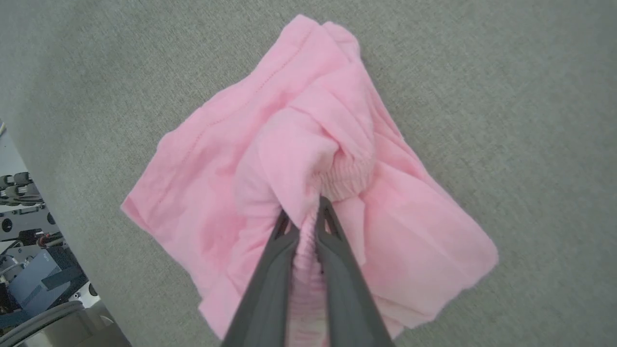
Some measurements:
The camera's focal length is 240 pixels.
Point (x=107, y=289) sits 174 millimetres from the camera.
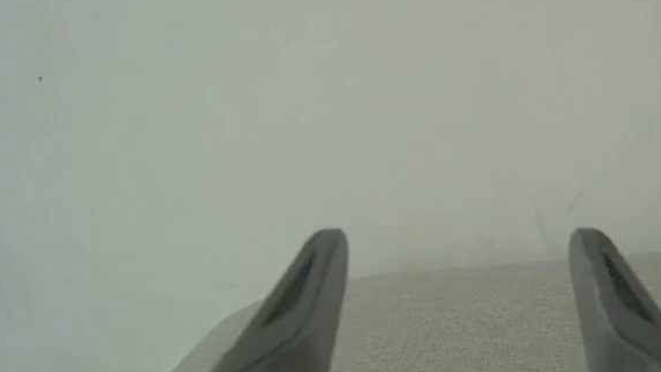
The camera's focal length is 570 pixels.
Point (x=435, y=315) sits 420 millimetres from the camera.
